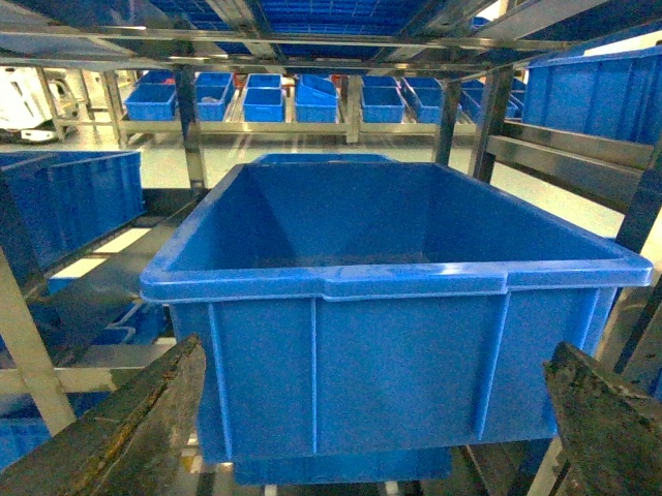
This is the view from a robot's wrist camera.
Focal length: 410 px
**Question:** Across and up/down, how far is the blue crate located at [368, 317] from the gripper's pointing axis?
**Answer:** 0.9 centimetres right, then 10.4 centimetres down

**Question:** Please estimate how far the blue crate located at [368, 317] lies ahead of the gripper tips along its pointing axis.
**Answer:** 14.4 centimetres

